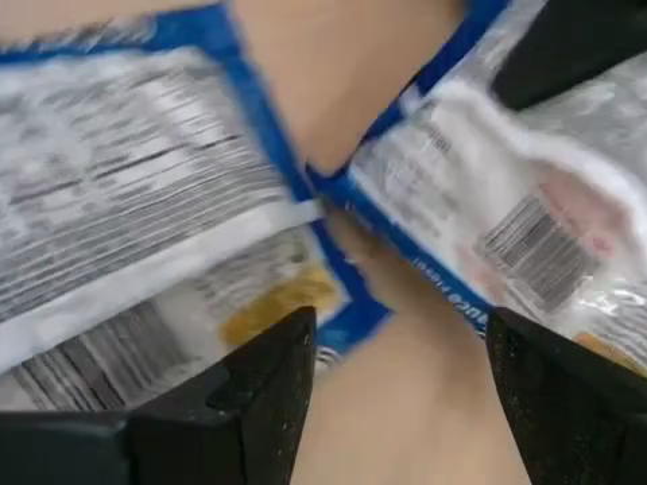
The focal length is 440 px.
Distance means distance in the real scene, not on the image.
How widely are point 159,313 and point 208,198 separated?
0.034 metres

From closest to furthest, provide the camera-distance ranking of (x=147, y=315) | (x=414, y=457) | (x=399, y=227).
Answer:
(x=147, y=315), (x=399, y=227), (x=414, y=457)

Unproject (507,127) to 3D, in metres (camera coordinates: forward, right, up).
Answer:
(0.127, 0.055, 0.035)

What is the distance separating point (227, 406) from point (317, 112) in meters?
0.134

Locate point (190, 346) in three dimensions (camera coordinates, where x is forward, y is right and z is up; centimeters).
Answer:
(11.5, -3.4, -2.7)

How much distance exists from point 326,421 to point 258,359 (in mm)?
85

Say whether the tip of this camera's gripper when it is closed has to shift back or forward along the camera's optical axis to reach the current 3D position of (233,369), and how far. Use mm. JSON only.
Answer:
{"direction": "back", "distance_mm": 36}

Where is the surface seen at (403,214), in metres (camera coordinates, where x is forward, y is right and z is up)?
(0.137, 0.026, 0.009)

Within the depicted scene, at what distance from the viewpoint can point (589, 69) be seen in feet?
0.386

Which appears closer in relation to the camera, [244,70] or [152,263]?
[152,263]

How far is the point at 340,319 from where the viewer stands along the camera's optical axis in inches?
5.76

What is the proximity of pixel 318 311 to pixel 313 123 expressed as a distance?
75 millimetres

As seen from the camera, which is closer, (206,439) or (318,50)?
(206,439)

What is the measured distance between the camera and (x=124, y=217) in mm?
113

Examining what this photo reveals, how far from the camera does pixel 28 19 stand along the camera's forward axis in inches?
5.34

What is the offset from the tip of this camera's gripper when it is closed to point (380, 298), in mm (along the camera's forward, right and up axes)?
(60, 3, -1)

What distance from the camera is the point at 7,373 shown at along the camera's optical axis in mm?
94

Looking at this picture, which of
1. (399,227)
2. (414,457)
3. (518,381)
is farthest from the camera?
(414,457)

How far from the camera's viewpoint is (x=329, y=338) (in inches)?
5.66

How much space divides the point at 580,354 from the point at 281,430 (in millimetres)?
55

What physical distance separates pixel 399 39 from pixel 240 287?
141mm

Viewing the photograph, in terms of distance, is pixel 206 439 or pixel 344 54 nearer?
pixel 206 439

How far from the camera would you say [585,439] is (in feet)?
0.207

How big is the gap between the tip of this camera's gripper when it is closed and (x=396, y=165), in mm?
54

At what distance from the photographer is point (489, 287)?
0.131m

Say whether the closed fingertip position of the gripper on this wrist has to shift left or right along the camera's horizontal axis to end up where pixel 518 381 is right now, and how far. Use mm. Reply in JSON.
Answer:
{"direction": "right", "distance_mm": 20}

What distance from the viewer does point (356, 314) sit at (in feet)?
0.495
